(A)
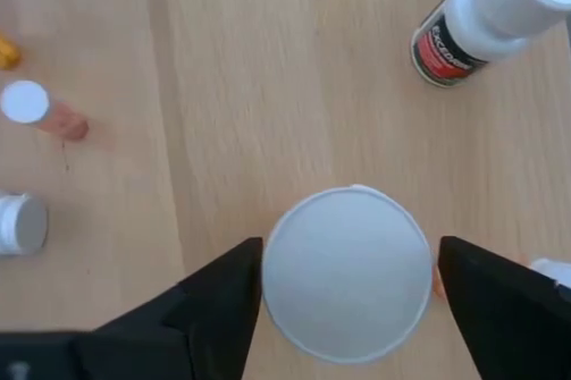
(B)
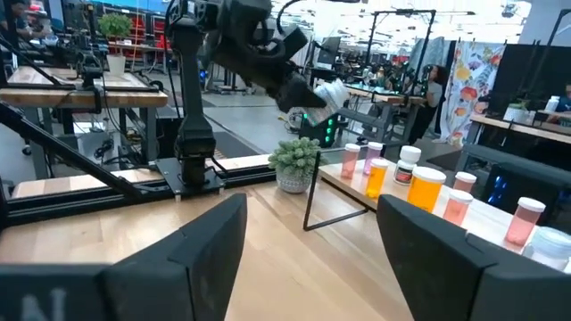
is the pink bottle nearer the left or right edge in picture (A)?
Left

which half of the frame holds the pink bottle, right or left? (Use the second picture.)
Right

